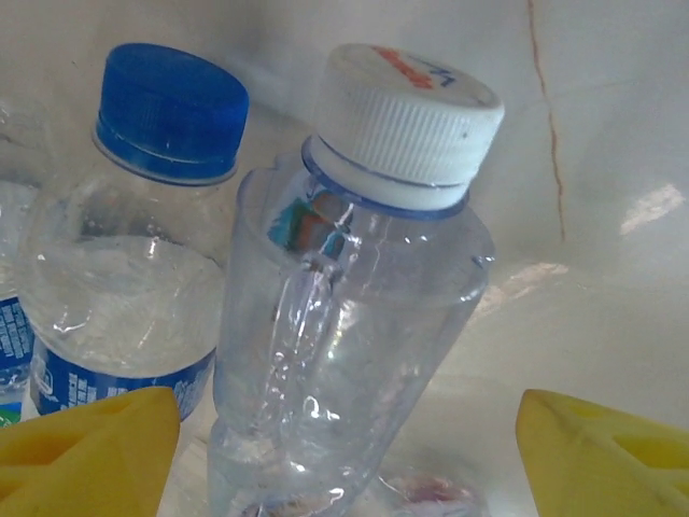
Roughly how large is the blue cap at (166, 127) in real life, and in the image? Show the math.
Actual size ≈ 2.9 cm
Opposite edges: (154, 178), (185, 53)
Size in the image = √((185 - 154)² + (178 - 53)²) = 129 px
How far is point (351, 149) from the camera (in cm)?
6.9
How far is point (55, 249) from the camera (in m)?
0.100
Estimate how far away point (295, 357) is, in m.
0.092
